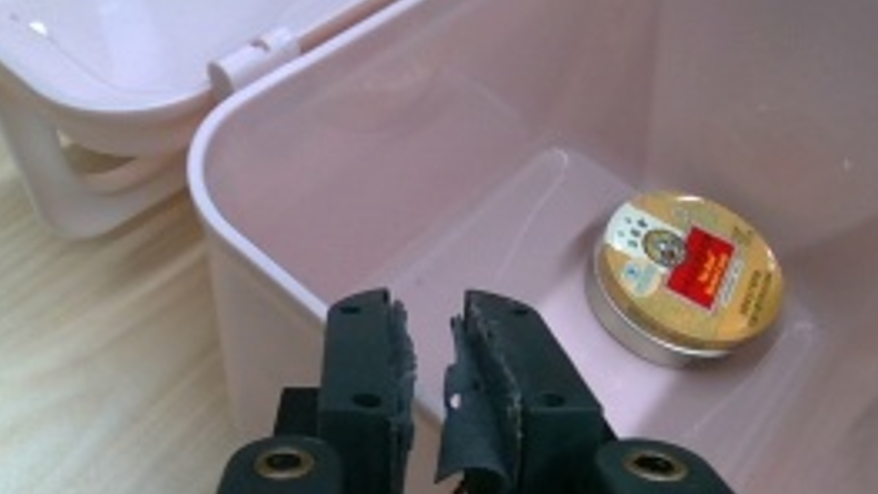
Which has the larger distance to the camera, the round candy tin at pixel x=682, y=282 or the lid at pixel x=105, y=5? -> The round candy tin
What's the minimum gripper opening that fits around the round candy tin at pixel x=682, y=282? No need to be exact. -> 7 cm
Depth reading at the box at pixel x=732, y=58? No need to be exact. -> 26 cm
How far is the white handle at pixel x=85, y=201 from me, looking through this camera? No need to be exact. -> 25 cm
